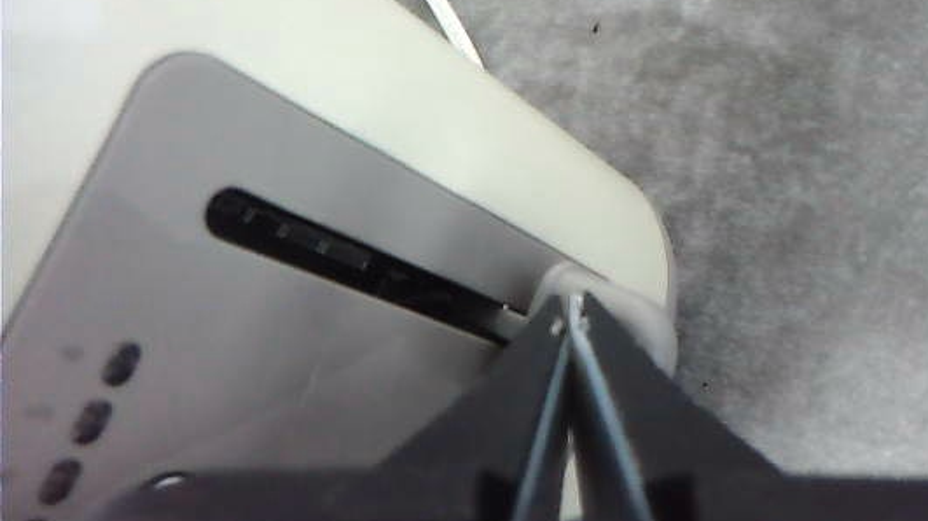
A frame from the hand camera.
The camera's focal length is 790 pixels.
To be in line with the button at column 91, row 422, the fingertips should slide 6 centimetres left.
